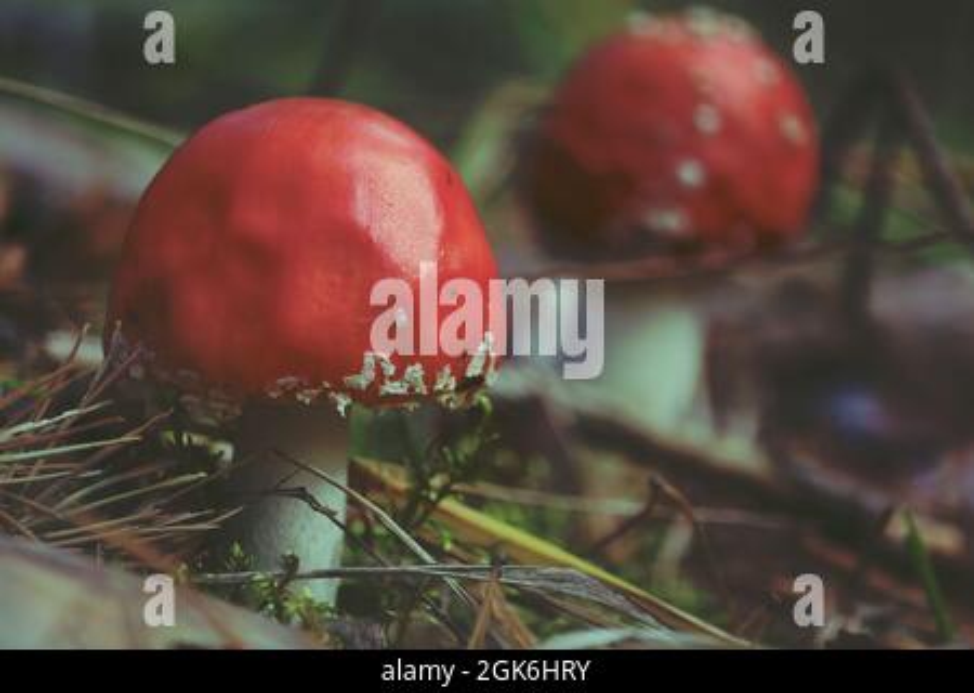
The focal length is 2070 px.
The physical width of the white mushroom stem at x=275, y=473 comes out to 2.0cm.
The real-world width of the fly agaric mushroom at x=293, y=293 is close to 6.2cm.
